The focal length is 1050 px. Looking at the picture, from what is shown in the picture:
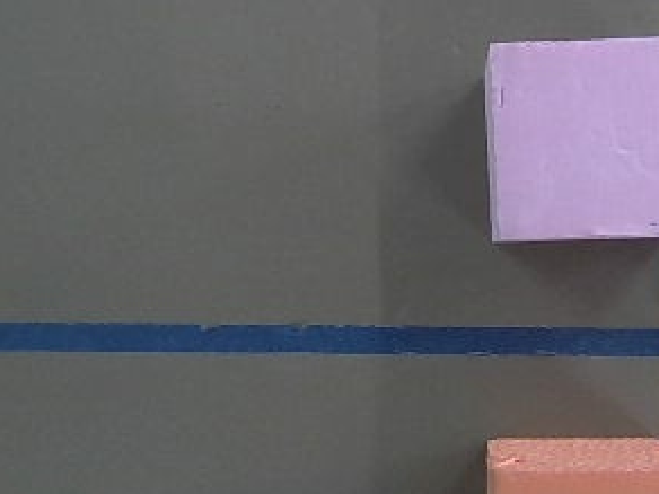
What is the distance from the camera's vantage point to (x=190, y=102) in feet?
1.24

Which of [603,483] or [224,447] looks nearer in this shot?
[603,483]

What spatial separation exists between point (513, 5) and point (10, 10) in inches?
7.10

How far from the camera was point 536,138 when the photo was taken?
0.31 metres

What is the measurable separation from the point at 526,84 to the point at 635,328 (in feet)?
0.34

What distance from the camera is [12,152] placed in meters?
0.39

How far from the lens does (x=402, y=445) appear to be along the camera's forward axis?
1.208 ft

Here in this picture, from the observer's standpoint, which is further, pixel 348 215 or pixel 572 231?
pixel 348 215

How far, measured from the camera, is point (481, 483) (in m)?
0.36

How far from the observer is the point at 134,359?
0.38 metres

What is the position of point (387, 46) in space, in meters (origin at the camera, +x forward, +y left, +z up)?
(0.371, -0.020, 0.072)

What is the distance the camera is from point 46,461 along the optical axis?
1.256 feet

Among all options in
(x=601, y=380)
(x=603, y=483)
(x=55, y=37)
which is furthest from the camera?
(x=55, y=37)

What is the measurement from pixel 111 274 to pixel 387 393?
105 millimetres

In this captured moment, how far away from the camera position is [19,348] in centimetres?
38.5

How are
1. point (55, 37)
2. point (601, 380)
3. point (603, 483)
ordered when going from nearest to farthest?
point (603, 483), point (601, 380), point (55, 37)

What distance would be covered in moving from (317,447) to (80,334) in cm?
9.1

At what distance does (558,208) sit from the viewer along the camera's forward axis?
305 mm

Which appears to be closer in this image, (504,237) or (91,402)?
(504,237)

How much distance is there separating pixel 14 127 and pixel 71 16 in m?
0.04

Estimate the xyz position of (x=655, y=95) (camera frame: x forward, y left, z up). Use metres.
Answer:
(0.303, -0.097, 0.045)

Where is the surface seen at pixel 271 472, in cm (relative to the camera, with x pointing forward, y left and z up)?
(37.3, 1.9, -7.7)

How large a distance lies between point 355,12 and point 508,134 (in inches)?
3.71
